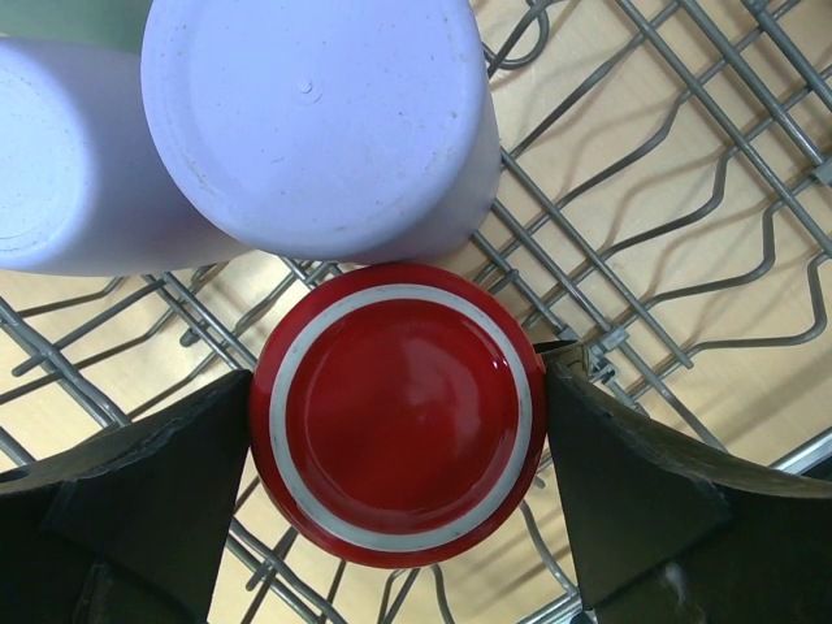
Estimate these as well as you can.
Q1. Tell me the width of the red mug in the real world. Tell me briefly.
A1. The span of the red mug from edge to edge is 0.075 metres.

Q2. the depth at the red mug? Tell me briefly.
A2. The distance between the lens and the red mug is 0.130 metres.

